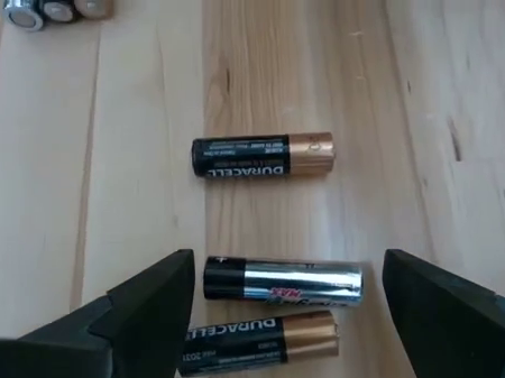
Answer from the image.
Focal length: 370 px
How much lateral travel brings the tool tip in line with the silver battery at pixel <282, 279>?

left by 2 millimetres

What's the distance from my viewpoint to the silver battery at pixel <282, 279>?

113 millimetres

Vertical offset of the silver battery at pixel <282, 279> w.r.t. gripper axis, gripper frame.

down by 6 millimetres

